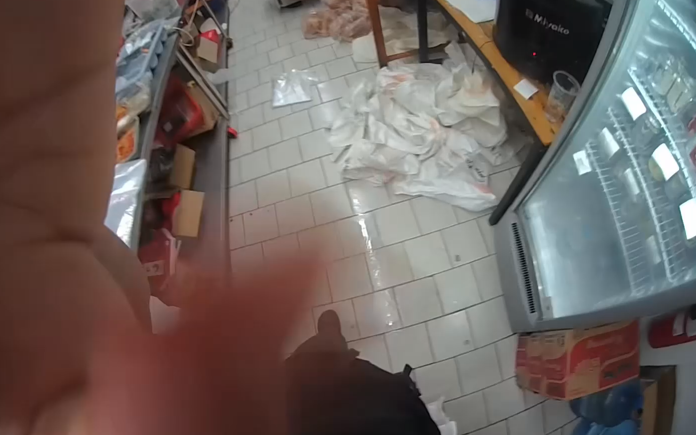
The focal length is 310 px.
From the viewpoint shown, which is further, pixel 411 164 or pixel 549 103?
pixel 411 164

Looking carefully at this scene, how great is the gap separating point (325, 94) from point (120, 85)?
1320mm

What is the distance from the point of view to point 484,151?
158.1 centimetres

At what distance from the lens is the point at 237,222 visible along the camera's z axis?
6.184 feet

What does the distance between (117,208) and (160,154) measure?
0.86m

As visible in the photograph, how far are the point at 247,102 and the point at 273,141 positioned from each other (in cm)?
45.5

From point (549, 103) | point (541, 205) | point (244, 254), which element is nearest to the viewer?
point (549, 103)

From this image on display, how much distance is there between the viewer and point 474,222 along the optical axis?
154.7 cm

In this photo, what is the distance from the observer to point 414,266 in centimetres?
142.1

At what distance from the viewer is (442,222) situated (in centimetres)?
152.4

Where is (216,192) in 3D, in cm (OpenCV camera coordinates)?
(-76.4, -14.4, 167.6)

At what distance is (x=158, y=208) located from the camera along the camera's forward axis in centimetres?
130.9

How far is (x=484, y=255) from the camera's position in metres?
1.44

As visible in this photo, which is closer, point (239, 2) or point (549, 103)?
point (549, 103)

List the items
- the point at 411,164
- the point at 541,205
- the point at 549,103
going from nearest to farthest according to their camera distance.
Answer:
the point at 549,103 < the point at 541,205 < the point at 411,164

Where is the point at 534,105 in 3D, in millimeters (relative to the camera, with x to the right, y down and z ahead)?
(630, -363, 837)

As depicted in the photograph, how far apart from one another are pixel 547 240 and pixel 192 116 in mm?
1946

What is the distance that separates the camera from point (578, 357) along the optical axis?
0.70m

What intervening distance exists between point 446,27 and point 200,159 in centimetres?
197.6

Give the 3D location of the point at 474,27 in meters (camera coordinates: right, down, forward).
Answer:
(0.534, -0.752, 0.992)

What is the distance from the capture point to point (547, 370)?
0.82 m

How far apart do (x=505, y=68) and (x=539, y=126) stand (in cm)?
25.6
